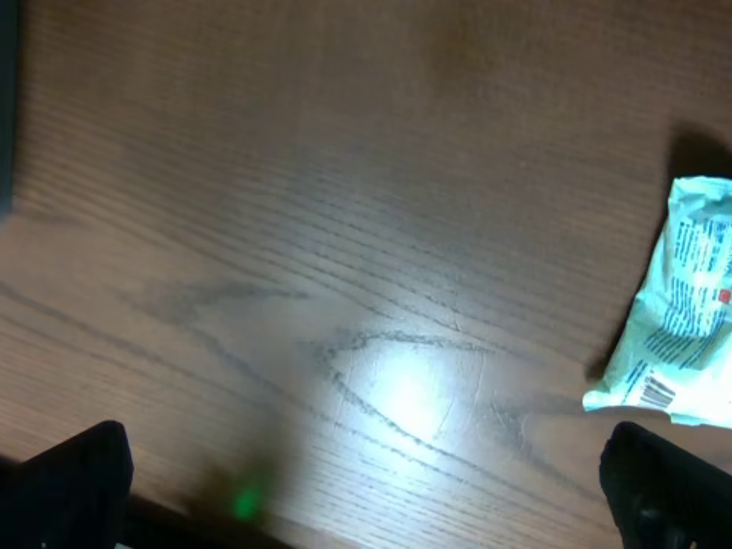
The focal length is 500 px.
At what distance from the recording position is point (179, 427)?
32.9 centimetres

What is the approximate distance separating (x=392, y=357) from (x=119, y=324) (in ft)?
0.575

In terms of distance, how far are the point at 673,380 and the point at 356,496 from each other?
19.9 cm

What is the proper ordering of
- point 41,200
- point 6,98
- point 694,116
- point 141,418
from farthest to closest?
point 141,418
point 41,200
point 6,98
point 694,116

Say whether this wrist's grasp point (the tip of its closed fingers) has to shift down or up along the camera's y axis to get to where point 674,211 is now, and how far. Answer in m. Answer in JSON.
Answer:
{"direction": "up", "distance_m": 0.061}

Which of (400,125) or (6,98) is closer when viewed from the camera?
(400,125)

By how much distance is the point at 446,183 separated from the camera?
25.0cm

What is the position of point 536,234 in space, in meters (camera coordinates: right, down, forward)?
(0.085, -0.020, 0.249)

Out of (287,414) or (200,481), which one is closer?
(287,414)

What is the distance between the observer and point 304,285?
281 mm

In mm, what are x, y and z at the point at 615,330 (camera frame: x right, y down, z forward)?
(129, 29, 255)

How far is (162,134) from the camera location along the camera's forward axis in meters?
0.270

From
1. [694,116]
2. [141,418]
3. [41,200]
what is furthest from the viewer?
[141,418]

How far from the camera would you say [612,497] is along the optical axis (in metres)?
0.092

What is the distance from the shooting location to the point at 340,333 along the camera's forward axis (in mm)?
285

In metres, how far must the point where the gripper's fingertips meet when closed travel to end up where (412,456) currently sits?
0.222

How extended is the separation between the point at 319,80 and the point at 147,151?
0.107 metres

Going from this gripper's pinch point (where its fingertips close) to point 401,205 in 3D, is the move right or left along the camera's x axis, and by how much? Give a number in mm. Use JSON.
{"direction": "right", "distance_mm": 20}

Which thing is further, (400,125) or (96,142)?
(96,142)

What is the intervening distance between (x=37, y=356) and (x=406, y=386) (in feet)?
0.828

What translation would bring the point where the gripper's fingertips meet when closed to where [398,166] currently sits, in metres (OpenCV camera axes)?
(0.018, -0.088, 0.157)

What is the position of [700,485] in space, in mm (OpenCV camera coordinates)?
(46, 29, 68)

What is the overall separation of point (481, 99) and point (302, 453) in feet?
0.766

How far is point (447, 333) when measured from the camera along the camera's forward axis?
0.896 ft

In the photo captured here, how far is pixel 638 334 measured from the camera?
0.236m

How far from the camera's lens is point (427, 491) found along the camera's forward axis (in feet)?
1.005

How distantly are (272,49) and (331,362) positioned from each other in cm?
17.2
